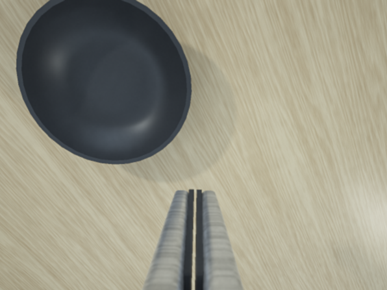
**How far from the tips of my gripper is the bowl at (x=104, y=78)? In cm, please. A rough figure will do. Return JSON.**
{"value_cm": 12}

